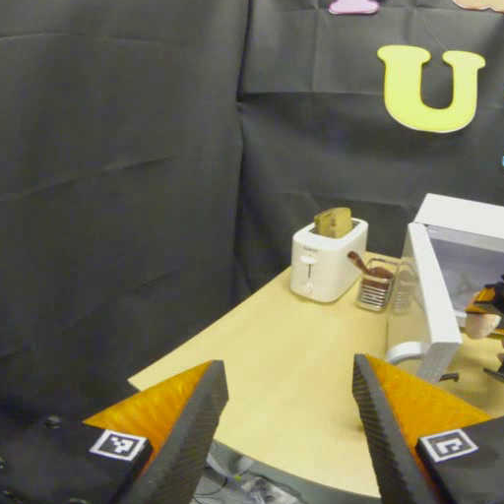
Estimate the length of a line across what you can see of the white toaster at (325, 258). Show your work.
Physical span ≈ 14.1 cm
Opposite edges: (291, 256), (351, 260)
Apparent span = √((351 - 291)² + (260 - 256)²) = 60 px
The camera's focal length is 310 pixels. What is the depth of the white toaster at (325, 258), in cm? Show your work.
Distance from the camera = focal length × physical span / apparent span = 310 × 14.1 / 60 = 72.8 cm
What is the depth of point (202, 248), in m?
1.020
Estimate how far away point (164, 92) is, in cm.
75.8
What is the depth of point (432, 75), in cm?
82.5
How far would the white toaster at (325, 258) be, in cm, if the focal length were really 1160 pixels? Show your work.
Distance from the camera = focal length × physical span / apparent span = 1160 × 14.1 / 60 = 272.6 cm
